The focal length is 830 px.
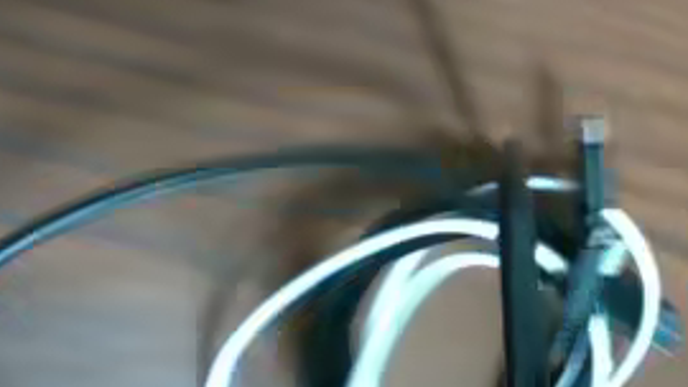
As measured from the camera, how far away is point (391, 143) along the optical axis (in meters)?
0.220

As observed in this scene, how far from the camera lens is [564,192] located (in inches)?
9.17

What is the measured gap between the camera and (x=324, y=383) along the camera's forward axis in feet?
0.709

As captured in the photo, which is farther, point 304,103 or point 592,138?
point 592,138

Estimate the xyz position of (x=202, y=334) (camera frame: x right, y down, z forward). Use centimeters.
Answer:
(-3.2, 3.4, 20.7)

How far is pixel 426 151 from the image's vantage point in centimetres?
22.3

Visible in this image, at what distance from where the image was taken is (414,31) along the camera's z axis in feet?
0.727

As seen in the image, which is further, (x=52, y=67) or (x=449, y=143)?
(x=449, y=143)

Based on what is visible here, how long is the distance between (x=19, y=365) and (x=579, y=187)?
0.147 meters

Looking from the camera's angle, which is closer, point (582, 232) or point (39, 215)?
point (39, 215)

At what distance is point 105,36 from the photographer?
7.88 inches

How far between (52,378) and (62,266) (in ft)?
0.081

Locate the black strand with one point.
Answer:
[516,306]

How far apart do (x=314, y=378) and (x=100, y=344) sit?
0.164 feet

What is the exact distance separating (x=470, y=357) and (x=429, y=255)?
0.104 feet

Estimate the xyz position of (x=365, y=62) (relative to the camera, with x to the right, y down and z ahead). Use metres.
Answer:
(0.006, -0.034, 0.218)

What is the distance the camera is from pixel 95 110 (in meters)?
0.200

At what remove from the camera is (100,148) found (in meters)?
0.200
